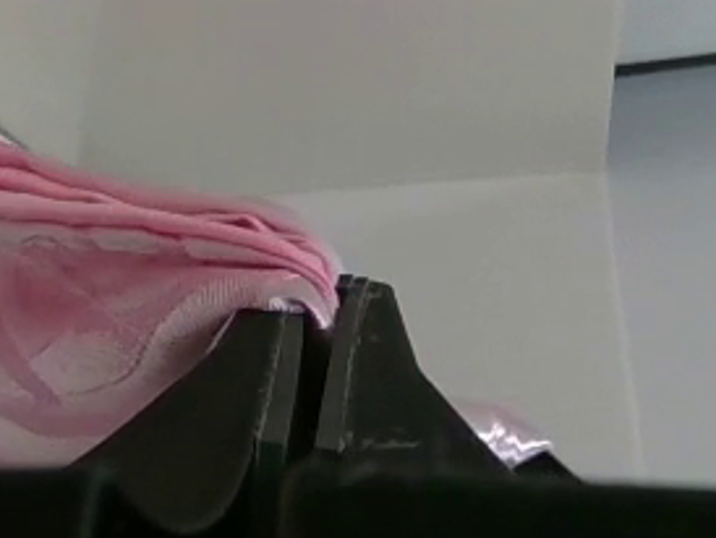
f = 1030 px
3D dist the surface at x=139, y=220 to the surface at x=37, y=510: 121 mm
larger camera distance the surface at x=24, y=71 or the surface at x=37, y=510: The surface at x=24, y=71
which farther the surface at x=87, y=231 vs the surface at x=563, y=134: The surface at x=563, y=134
the surface at x=565, y=110/the surface at x=139, y=220 farther from lens: The surface at x=565, y=110
camera-to-surface at x=155, y=22 distance: 736 mm
